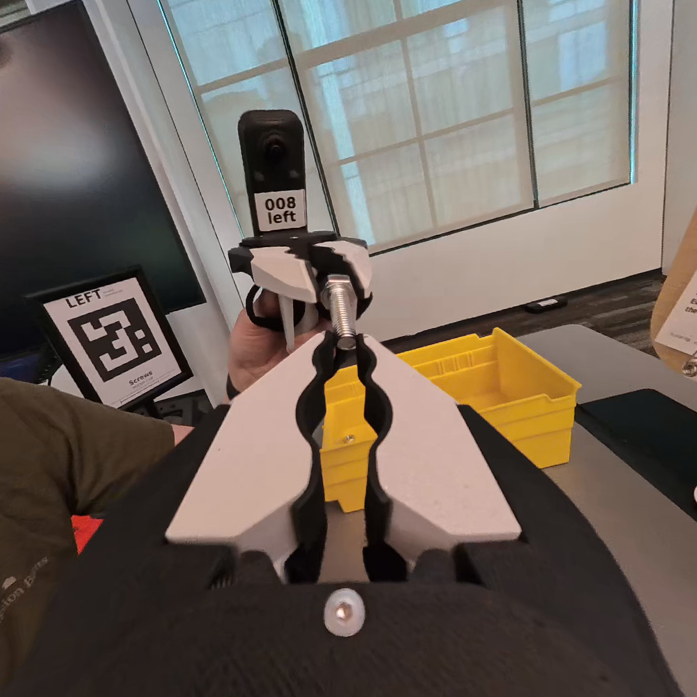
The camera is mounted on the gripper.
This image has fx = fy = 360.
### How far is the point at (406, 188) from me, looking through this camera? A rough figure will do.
About 9 feet.

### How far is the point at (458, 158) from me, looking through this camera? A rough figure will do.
About 9 feet.

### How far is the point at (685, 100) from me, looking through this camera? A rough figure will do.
About 8 feet.

